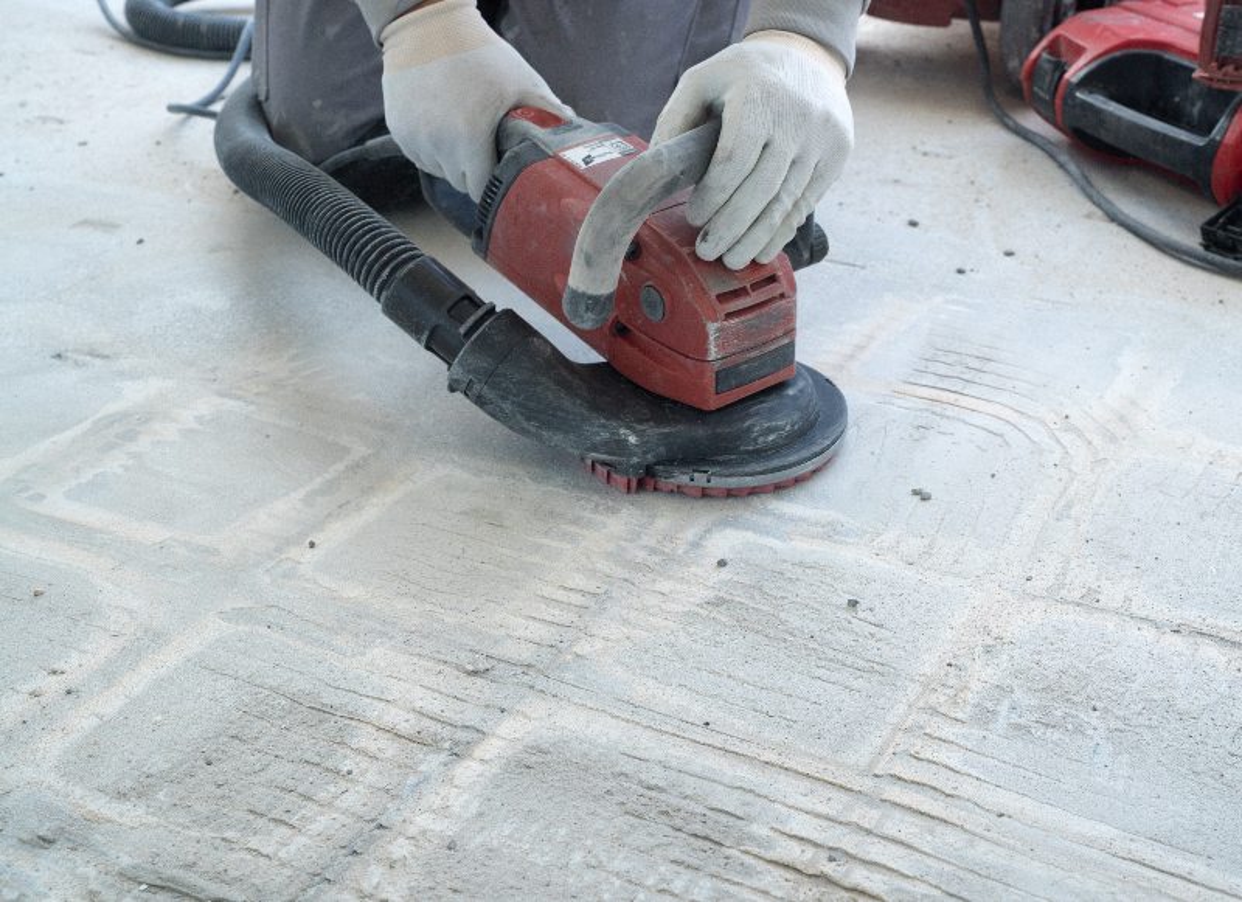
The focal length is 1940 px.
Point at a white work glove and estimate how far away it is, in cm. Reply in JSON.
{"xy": [761, 140], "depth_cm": 138.8}
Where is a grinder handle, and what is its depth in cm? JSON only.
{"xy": [632, 216], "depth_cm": 134.9}
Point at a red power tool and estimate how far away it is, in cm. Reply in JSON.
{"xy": [635, 258], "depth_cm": 142.6}
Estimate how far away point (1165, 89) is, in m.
1.981
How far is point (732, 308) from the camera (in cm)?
140.4
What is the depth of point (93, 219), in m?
1.924
